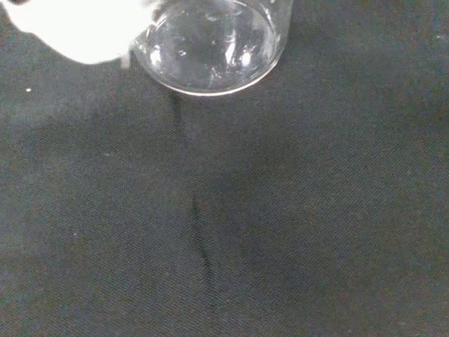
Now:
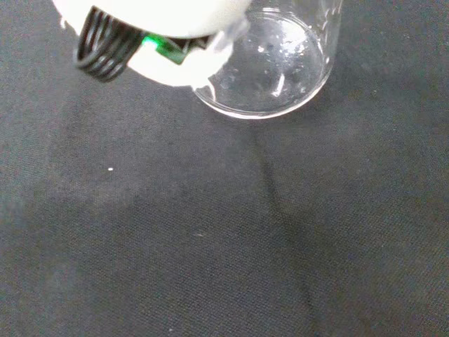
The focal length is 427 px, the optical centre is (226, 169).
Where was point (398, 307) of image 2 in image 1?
[269, 218]
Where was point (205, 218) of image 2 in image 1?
[114, 139]
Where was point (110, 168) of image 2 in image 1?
[28, 89]
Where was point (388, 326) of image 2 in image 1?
[258, 234]
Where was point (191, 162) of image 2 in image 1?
[104, 86]
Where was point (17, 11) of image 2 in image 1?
out of view
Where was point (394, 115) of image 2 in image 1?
[299, 48]
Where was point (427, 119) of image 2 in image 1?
[328, 53]
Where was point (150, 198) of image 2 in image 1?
[63, 119]
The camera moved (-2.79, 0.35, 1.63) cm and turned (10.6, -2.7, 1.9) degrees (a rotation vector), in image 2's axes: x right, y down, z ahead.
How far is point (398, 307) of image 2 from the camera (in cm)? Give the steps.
Same point in image 1: (269, 218)
Lens distortion: small
With the camera's turn undone = (269, 218) rotated by (-10.6, 2.7, -1.9) degrees = (295, 299)
Disparity in x = 295 - 398 = -103 px
Pixels from centre = 295 - 226 = 69 px
Depth = (focal length * move right - pixels from centre * move ahead) / disparity = (427 * (-2.79) - 69 * 1.63) / (-103) = (-1191.33 - 112.47) / (-103) = -1303.8 / (-103) = 12.7 cm
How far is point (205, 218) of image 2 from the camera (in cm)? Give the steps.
Same point in image 1: (114, 139)
Lens distortion: small
With the camera's turn undone = (114, 139) rotated by (-10.6, 2.7, -1.9) degrees = (135, 222)
Disparity in x = 135 - 205 = -70 px
Pixels from centre = 135 - 226 = -91 px
Depth = (focal length * move right - pixels from centre * move ahead) / disparity = (427 * (-2.79) - (-91) * 1.63) / (-70) = (-1191.33 - (-148.33)) / (-70) = -1043 / (-70) = 14.9 cm
